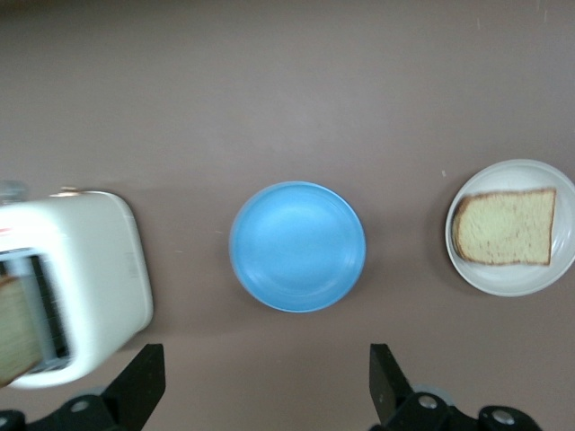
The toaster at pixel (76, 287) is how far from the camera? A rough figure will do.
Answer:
402 mm.
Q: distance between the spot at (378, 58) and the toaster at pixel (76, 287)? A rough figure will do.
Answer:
497 mm.
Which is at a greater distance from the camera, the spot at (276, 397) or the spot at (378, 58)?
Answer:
The spot at (276, 397).
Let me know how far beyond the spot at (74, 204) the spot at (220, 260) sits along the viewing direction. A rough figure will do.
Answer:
115 mm.
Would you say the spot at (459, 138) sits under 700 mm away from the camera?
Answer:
Yes.
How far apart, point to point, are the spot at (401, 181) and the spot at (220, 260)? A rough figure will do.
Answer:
304 mm.
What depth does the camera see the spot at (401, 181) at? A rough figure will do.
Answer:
523 mm.
